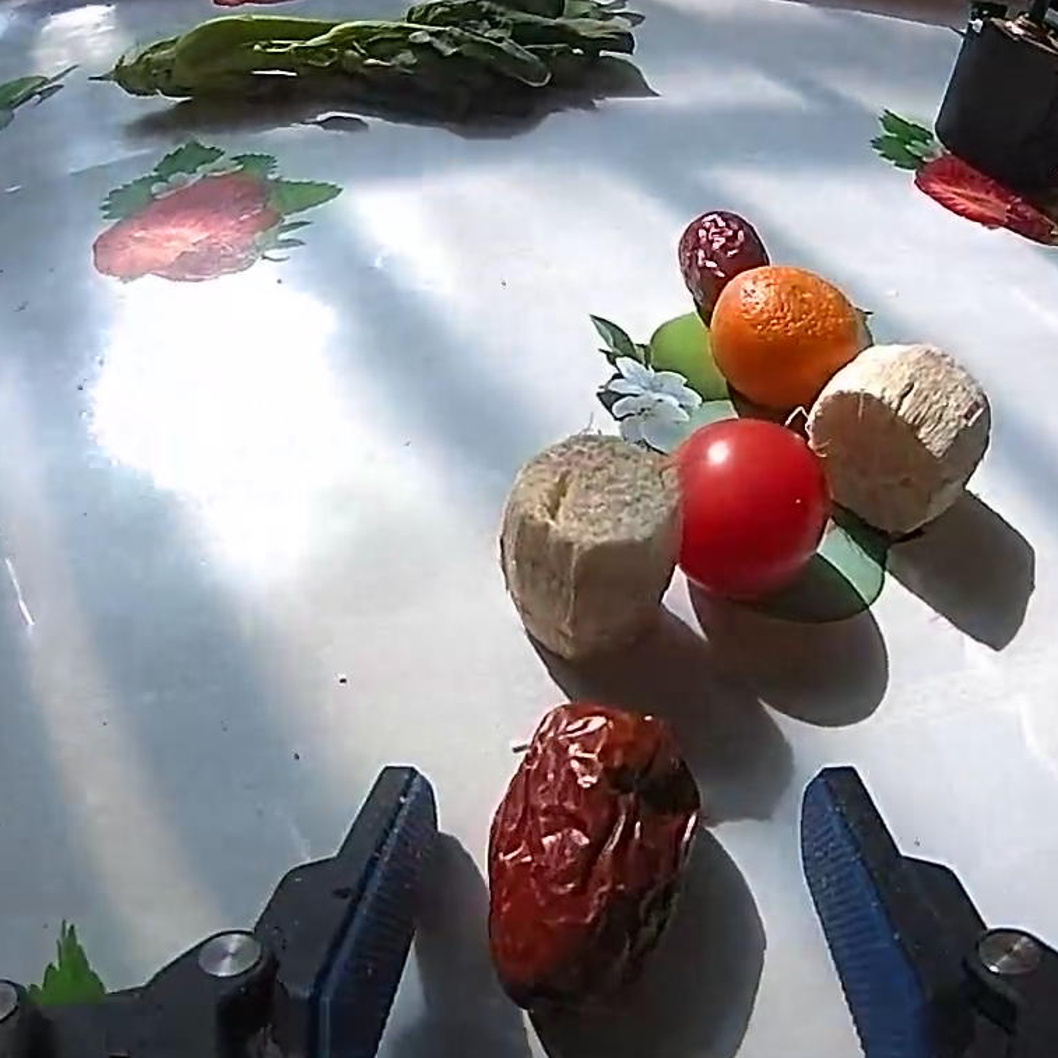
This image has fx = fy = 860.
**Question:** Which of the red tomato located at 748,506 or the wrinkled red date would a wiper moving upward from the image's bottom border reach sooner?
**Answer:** The wrinkled red date

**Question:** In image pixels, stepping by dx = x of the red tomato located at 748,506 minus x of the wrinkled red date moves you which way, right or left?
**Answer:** Right

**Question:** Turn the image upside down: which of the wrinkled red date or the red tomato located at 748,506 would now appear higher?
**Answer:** The wrinkled red date

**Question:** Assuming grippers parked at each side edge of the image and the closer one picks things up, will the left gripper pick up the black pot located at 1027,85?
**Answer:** No

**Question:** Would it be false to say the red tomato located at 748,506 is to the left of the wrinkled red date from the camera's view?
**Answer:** Yes

